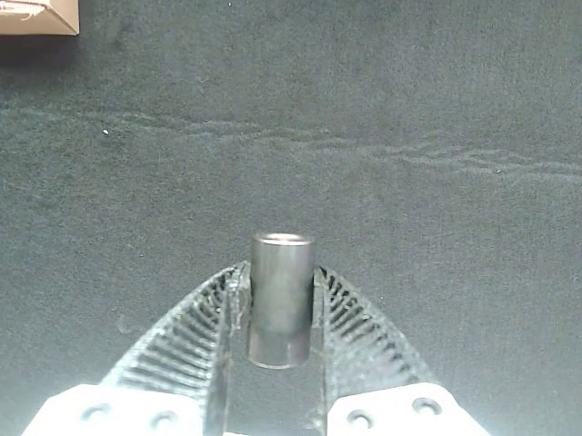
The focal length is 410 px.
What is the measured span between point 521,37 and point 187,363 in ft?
1.02

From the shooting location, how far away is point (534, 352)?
297 millimetres

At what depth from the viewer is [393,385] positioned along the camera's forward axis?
0.09 meters

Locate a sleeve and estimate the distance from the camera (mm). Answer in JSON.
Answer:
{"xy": [283, 305], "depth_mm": 125}

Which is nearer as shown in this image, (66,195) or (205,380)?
(205,380)

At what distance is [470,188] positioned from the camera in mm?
288

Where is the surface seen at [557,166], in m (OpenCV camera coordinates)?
(0.183, -0.037, 0.293)

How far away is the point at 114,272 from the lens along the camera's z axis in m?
0.27

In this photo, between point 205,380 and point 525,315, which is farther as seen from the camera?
point 525,315

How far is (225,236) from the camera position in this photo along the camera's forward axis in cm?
27.5

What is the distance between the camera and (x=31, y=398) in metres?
0.27

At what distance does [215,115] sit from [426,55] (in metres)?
0.15

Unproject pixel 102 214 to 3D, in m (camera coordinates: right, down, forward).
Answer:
(-0.129, -0.002, 0.267)

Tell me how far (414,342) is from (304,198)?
127mm

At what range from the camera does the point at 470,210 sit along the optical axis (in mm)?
289

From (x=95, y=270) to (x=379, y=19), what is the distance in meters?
0.25

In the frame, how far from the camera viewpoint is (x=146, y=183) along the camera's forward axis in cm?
26.9
